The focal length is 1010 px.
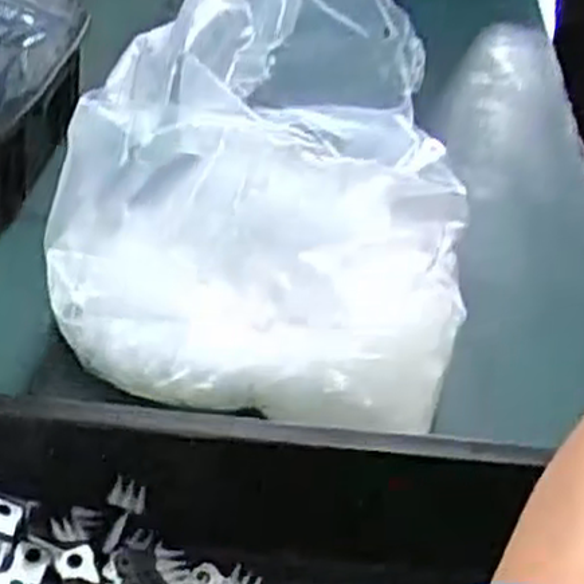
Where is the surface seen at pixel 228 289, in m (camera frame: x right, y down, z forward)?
(-0.029, -0.001, 0.463)

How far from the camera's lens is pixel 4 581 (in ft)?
1.296

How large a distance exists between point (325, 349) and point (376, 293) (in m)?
0.037

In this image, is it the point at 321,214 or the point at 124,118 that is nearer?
the point at 124,118

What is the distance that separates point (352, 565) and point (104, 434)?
5.20 inches

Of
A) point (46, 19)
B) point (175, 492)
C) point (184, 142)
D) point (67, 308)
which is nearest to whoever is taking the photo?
point (184, 142)

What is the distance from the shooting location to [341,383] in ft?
1.632

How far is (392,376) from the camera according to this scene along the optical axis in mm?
509

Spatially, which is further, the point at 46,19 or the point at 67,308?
the point at 46,19

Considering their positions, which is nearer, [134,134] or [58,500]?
[134,134]

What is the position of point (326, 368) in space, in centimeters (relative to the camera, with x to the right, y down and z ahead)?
(1.7, 3.8, 50.1)

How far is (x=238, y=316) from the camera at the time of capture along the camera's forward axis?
474mm

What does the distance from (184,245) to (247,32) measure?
4.10 inches

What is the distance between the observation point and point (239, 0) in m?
0.475

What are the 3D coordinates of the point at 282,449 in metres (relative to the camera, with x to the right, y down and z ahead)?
(-0.004, 0.067, 0.430)

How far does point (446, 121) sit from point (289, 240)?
0.462 m

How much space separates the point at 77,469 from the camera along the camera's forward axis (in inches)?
16.97

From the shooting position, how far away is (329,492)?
443mm

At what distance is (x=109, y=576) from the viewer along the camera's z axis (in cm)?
42.4

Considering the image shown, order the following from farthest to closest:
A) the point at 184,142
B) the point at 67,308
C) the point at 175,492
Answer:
1. the point at 67,308
2. the point at 175,492
3. the point at 184,142

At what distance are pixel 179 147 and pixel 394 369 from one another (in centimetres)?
17.4

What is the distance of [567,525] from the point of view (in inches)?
13.46

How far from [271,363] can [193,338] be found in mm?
42
